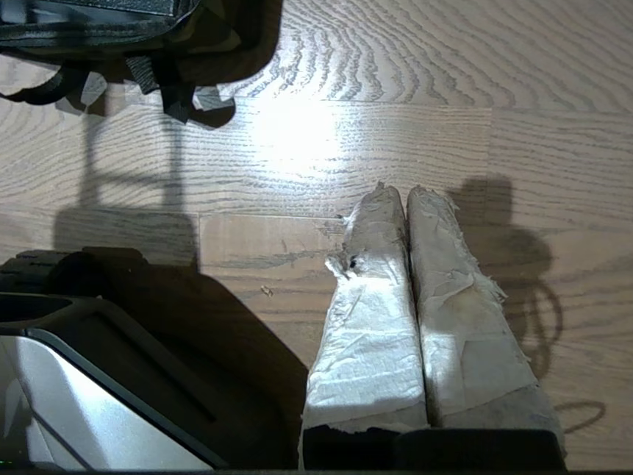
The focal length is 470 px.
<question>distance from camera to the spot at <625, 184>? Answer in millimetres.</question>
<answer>497 mm.</answer>
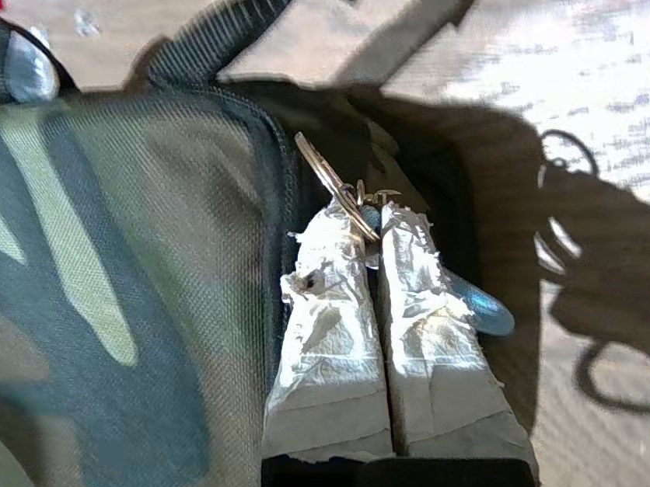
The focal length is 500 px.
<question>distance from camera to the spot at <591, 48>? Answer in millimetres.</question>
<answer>213 mm.</answer>
